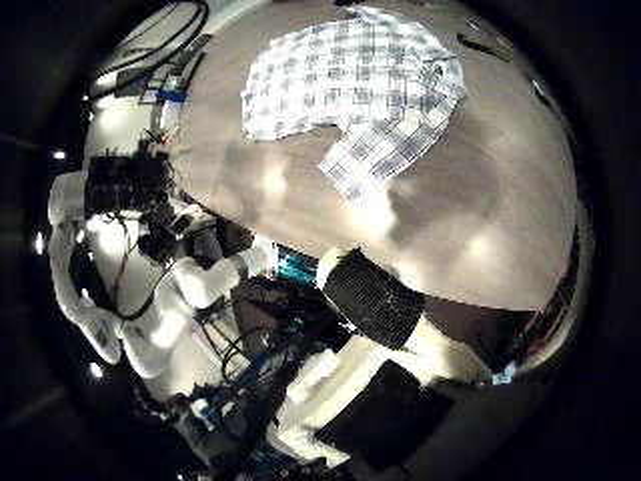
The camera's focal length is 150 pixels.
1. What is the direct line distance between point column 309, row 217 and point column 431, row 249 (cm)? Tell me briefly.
Looks like 27.3 centimeters.
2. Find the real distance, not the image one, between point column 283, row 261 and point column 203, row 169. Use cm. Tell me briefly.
Just about 53.1 centimeters.
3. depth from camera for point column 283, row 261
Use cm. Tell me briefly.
It's 55.1 centimeters away.
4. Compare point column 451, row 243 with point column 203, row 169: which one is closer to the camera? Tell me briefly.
It looks like point column 451, row 243 is nearer.
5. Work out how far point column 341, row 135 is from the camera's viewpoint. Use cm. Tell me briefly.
Estimated at 27.0 centimeters.
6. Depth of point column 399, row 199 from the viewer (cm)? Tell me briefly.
It's about 25.7 centimeters away.
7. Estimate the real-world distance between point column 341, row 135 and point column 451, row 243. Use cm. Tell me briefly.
Around 30.7 centimeters, point to point.
